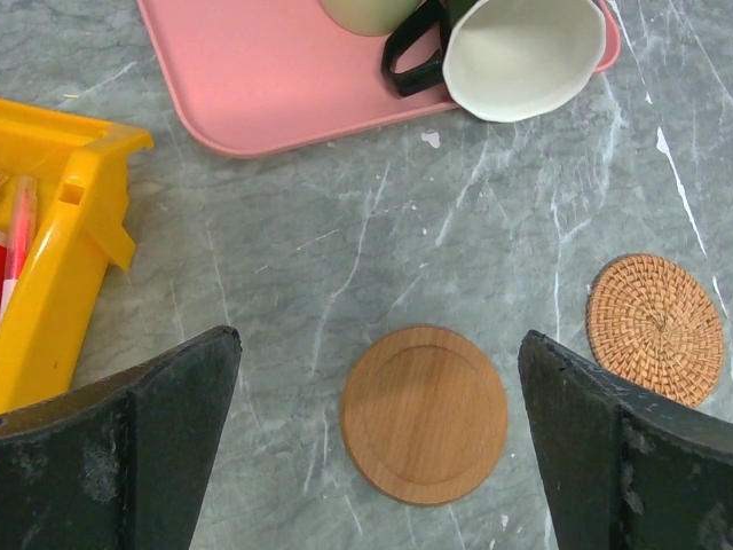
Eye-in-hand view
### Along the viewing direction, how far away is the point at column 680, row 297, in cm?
Looking through the camera, the point at column 680, row 297 is about 30.6 cm away.

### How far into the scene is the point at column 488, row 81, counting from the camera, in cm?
The point at column 488, row 81 lies at roughly 29.2 cm from the camera.

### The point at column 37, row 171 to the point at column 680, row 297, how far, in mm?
The point at column 680, row 297 lies at a distance from the point at column 37, row 171 of about 371 mm.

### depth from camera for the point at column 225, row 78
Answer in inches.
Looking through the camera, the point at column 225, row 78 is about 11.3 in away.

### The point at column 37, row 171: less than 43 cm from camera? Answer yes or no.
Yes

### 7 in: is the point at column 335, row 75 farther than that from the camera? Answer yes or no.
Yes

